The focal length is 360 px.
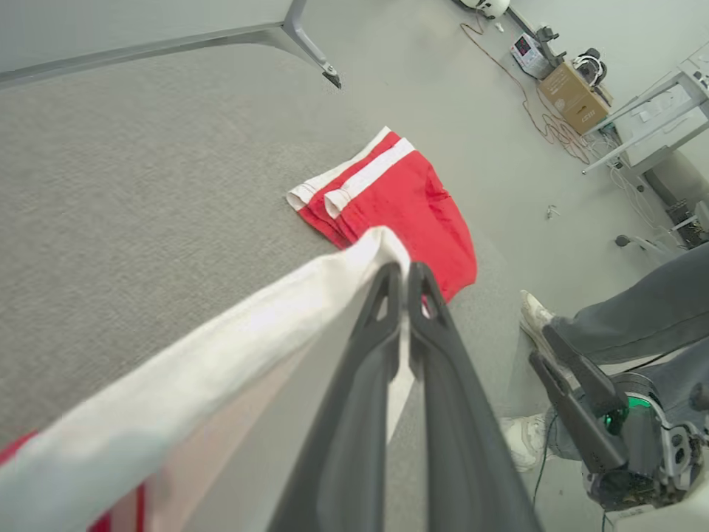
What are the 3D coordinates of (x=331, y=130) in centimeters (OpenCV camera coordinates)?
(-2.4, -14.6, 38.8)

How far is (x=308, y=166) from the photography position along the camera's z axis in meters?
0.34

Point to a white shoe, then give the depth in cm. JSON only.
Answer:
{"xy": [533, 318], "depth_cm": 94.7}

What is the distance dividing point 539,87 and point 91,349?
3.01 meters

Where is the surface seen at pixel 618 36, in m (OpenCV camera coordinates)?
(2.028, -1.776, 2.450)

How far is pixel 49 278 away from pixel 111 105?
15.0 centimetres

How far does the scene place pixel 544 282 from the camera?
54.05 inches

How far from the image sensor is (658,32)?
2325mm

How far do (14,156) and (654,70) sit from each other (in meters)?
3.67

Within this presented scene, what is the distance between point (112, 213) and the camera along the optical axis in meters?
0.24

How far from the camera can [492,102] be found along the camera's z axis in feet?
6.45

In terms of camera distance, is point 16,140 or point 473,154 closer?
point 16,140

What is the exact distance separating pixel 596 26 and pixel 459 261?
3.34m

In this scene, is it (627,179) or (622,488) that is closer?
(622,488)

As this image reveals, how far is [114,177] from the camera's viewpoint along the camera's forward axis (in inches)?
9.93

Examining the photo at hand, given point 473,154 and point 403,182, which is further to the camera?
point 473,154

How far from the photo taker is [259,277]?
0.26 metres

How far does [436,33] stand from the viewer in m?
2.05
